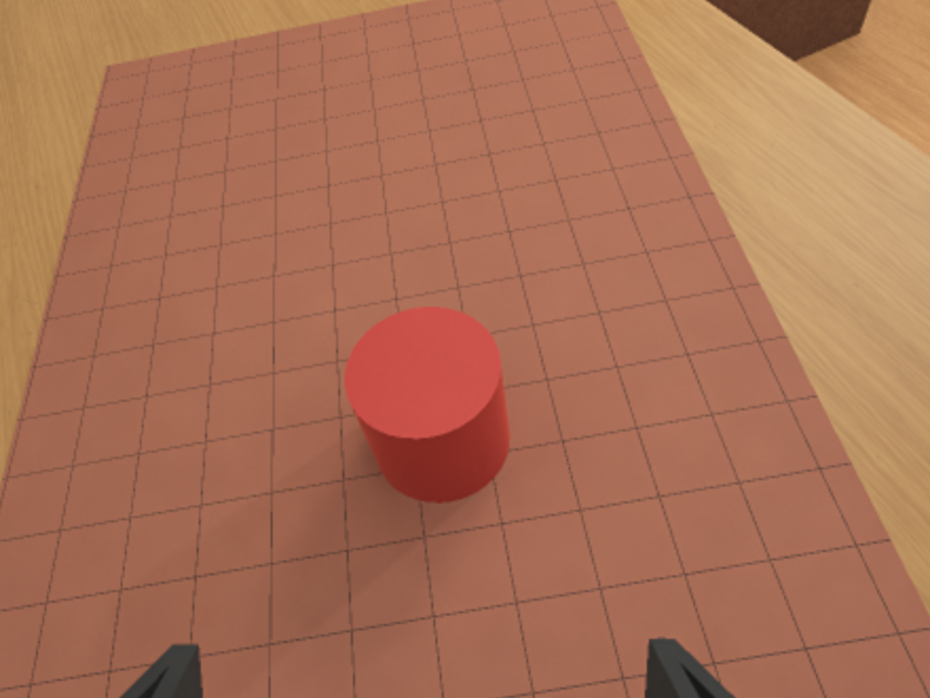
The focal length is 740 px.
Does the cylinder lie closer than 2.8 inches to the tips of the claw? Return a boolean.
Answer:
false
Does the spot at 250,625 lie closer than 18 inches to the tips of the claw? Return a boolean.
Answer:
true
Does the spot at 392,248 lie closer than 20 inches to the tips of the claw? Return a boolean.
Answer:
true
